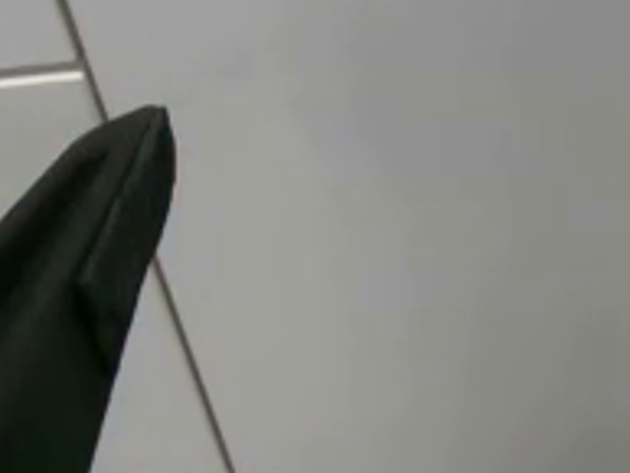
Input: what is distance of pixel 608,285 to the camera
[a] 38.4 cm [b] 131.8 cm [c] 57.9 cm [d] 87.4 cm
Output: [a]
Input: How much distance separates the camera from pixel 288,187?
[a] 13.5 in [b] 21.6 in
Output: [a]
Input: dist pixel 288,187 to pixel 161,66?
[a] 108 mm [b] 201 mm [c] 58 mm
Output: [c]
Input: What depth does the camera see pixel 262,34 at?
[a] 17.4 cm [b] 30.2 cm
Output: [b]
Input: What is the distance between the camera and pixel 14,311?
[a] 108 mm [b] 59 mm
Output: [a]
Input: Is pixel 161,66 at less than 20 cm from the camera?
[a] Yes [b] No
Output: [b]
